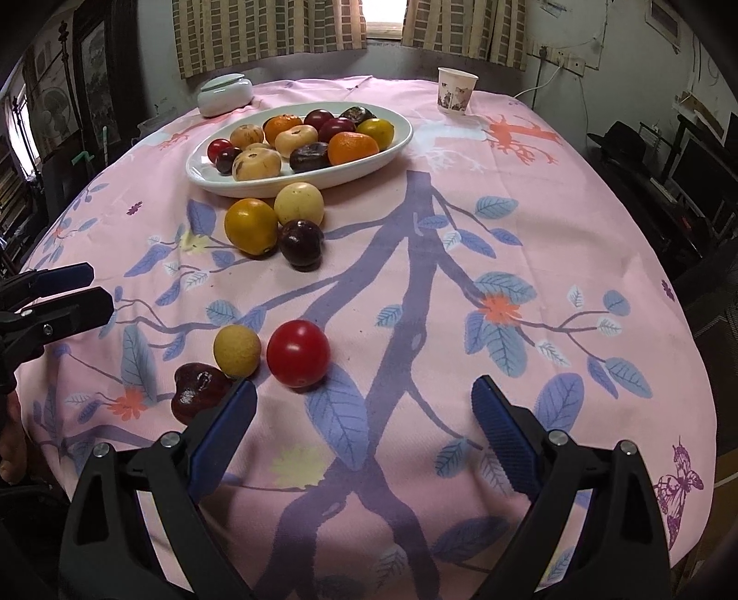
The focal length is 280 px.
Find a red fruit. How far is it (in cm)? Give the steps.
Position in the image: (298, 351)
Edge pixels: (298, 320), (298, 387)
Apparent size = 387 - 320 = 67 px
True size: about 3.1 cm
Distance from the camera = focal length * true size / apparent size = 280 * 3.1 / 67 = 13.0 cm
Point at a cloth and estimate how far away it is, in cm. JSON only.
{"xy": [485, 253], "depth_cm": 18.9}
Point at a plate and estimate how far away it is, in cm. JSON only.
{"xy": [349, 169], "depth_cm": 20.6}
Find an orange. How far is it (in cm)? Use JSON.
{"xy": [347, 147], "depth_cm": 21.6}
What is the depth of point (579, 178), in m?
0.259
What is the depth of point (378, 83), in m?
0.542
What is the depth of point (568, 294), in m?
0.160
